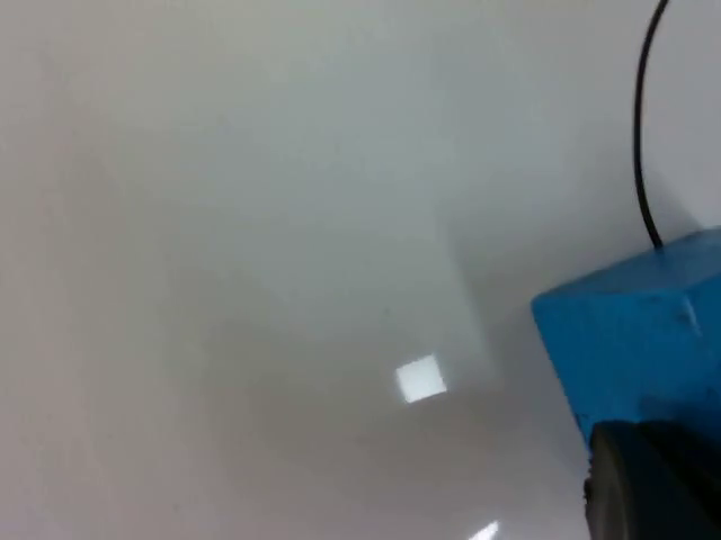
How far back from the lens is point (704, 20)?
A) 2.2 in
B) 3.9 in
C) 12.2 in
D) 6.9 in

D) 6.9 in

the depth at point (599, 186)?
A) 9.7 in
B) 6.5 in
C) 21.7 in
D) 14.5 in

B) 6.5 in

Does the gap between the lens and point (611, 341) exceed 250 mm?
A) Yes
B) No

B) No

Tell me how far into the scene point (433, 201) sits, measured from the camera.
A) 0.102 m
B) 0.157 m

B) 0.157 m

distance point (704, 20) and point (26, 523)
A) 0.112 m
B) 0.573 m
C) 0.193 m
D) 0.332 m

C) 0.193 m

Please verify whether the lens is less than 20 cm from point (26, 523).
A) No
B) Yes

B) Yes

